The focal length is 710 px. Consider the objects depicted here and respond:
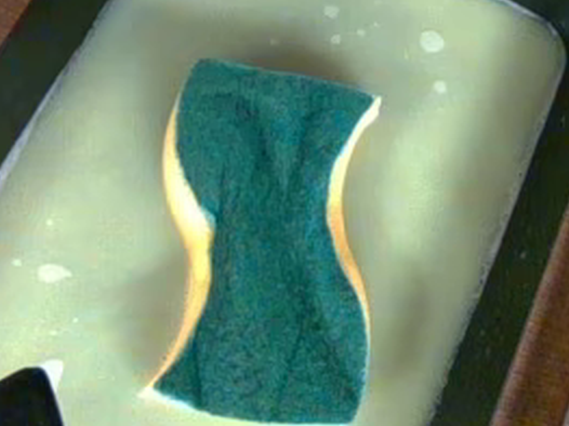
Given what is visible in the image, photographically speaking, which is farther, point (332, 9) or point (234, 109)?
point (332, 9)

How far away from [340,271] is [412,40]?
0.106 meters

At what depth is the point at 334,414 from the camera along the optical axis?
224mm

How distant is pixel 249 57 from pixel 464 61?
87 millimetres

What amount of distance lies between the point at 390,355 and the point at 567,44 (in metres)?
0.149

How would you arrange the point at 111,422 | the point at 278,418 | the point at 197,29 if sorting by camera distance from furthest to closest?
the point at 197,29
the point at 111,422
the point at 278,418

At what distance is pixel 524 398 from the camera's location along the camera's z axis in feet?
0.875

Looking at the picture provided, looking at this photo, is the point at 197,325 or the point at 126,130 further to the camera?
the point at 126,130

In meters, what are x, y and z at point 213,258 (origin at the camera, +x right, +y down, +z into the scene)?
(-0.021, 0.014, 0.229)

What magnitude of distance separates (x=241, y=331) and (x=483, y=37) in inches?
6.11

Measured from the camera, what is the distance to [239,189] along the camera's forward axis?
0.232 m

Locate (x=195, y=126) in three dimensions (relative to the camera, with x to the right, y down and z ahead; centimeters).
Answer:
(-2.7, -2.8, 23.2)

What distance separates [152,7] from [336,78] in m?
0.074

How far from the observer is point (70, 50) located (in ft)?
0.861

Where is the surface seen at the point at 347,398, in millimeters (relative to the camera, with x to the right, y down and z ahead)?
(20, 58, 225)

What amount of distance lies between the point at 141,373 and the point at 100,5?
0.132m

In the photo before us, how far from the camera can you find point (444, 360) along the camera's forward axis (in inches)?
10.34

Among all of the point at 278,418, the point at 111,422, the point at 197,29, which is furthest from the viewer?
the point at 197,29

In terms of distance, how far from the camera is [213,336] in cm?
22.6

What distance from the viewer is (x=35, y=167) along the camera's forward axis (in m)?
0.259

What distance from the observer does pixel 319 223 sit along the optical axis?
233mm

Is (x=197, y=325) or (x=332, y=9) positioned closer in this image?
(x=197, y=325)

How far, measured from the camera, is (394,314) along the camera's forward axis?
263mm
